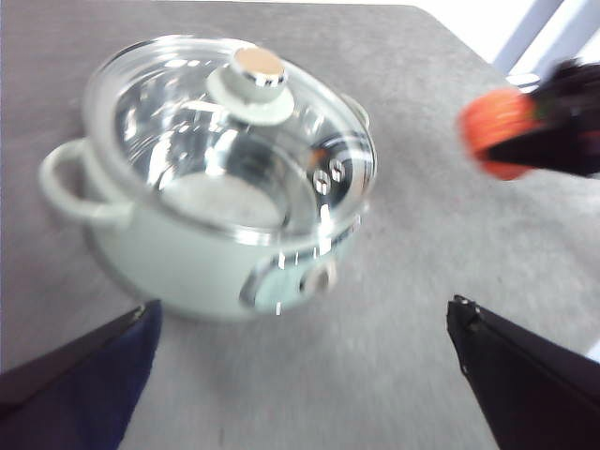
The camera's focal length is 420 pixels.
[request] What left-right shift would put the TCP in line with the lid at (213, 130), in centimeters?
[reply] Just about 9.9 centimeters to the left.
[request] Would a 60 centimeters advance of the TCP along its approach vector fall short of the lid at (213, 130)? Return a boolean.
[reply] false
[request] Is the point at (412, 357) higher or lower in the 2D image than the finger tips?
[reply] In the 2D image, the point at (412, 357) appears lower than the finger tips.
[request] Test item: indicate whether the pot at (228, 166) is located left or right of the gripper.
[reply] The answer is left.
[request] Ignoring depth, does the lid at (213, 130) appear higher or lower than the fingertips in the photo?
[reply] The lid at (213, 130) is higher in the photo.
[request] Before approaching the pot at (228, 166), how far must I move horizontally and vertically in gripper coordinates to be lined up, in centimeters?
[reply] Go 9.0 centimeters to the left and 3.5 centimeters down.
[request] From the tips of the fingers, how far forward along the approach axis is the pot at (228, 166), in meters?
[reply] About 0.365 meters along the axis.
